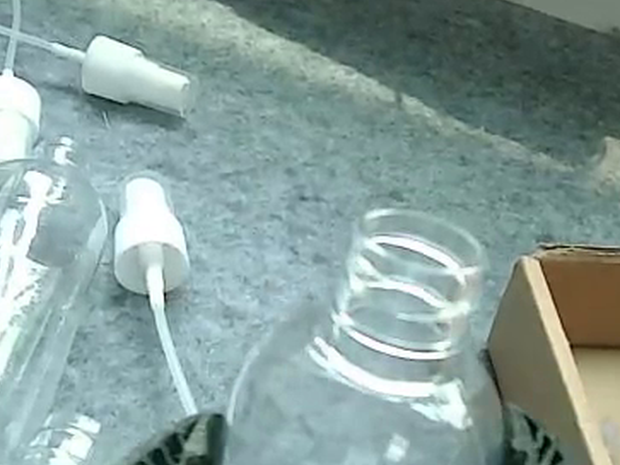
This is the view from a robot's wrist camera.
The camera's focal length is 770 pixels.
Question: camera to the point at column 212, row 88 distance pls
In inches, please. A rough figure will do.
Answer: 13 in

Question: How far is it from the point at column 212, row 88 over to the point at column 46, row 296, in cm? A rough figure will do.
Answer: 13 cm

